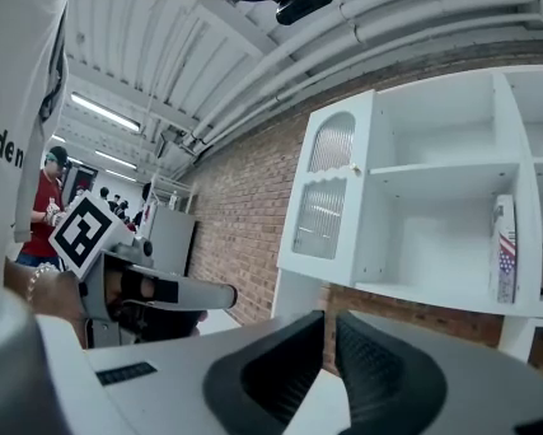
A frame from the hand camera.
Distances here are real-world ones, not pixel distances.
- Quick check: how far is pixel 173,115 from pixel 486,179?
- Roughly 137.6 inches.
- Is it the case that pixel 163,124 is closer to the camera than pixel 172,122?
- Nope.
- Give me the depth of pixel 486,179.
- Roughly 10.6 inches.
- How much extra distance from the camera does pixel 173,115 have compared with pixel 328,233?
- Roughly 87.4 inches.
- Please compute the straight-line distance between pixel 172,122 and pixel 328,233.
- Roughly 124.0 inches.
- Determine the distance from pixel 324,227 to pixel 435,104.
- Roughly 22.0 inches.
